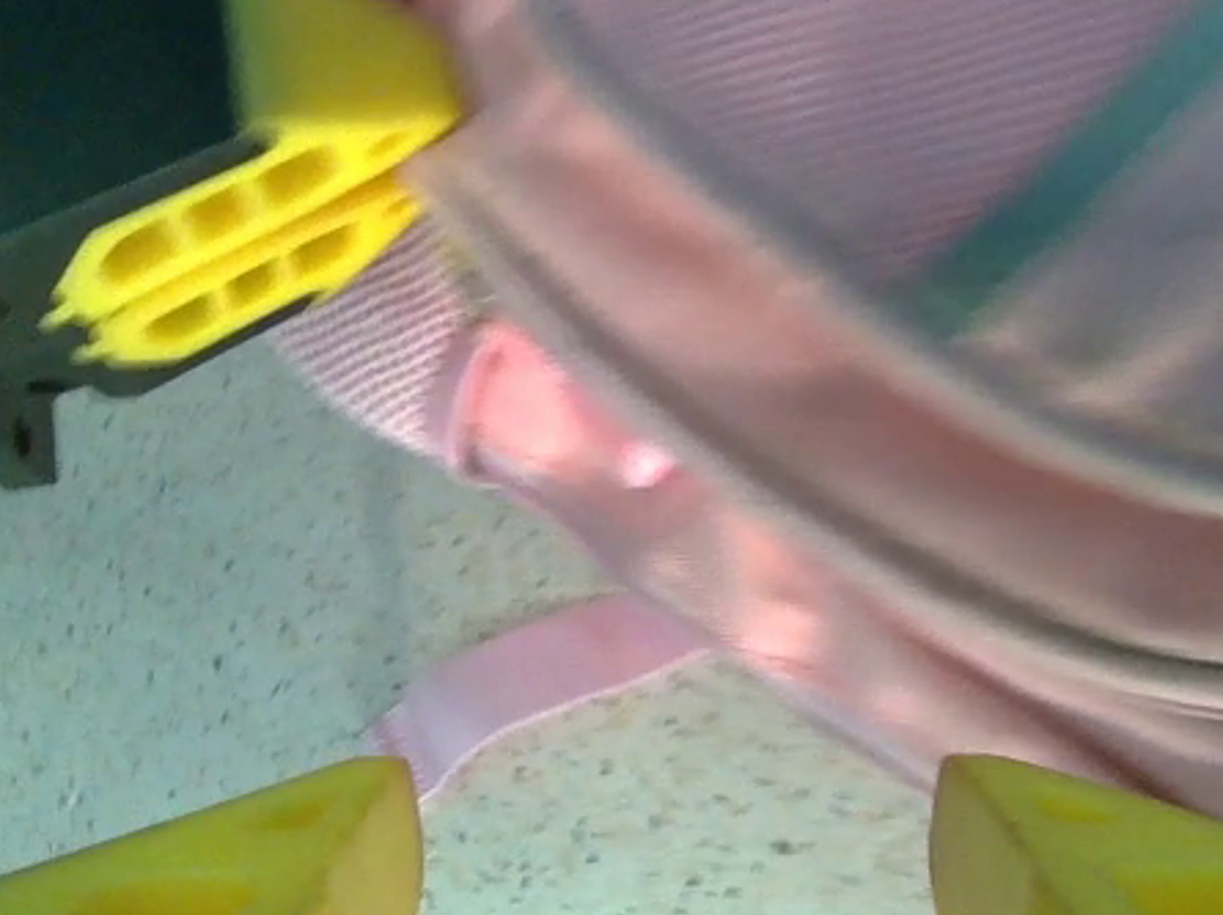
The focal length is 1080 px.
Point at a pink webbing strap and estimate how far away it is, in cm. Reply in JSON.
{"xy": [595, 649], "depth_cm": 25.8}
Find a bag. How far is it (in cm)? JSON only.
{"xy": [993, 144], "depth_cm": 14.3}
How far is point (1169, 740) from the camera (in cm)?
13.9
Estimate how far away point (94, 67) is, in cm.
13.5
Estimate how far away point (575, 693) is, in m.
0.259
